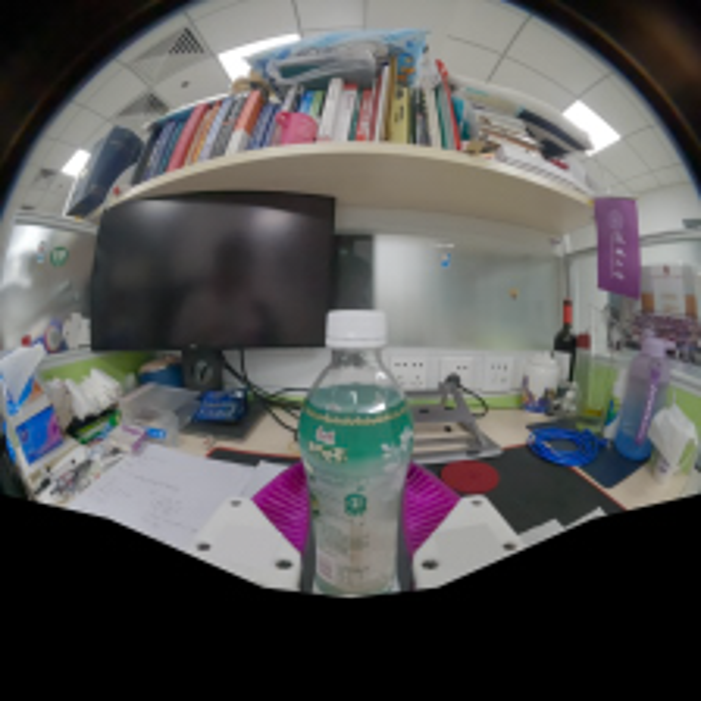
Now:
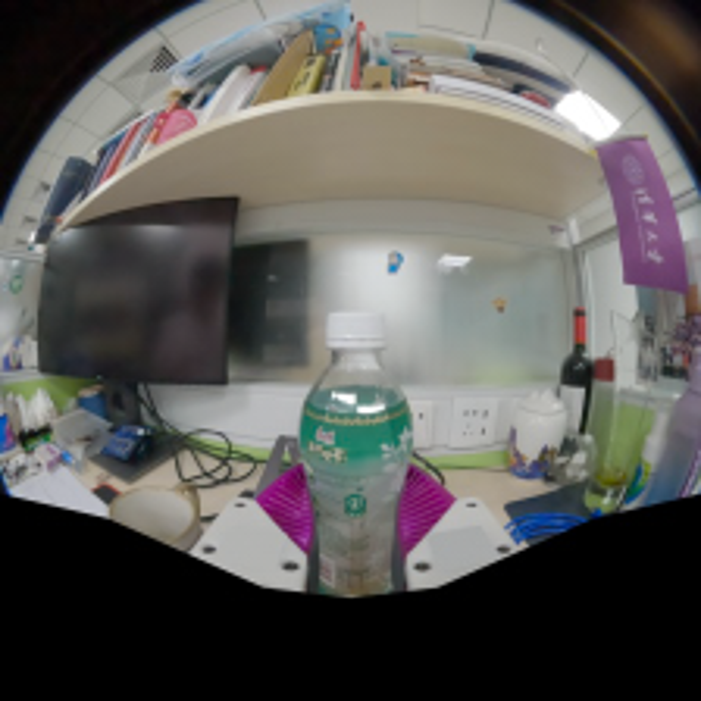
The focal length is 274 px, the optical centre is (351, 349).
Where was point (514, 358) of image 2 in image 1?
[522, 331]
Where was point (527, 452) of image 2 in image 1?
[535, 391]
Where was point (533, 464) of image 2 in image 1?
[539, 401]
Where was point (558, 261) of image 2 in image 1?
[554, 264]
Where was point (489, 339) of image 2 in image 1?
[506, 317]
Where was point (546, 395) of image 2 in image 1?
[546, 355]
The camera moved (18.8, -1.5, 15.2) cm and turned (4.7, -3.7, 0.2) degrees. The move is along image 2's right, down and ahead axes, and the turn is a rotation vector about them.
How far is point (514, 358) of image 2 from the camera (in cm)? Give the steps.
In image 1: (522, 331)
Lens distortion: too large to triangulate
Depth by eye ≈ 42.9 cm
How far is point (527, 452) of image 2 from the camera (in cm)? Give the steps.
In image 1: (535, 391)
Lens distortion: too large to triangulate
Depth by eye ≈ 31.7 cm
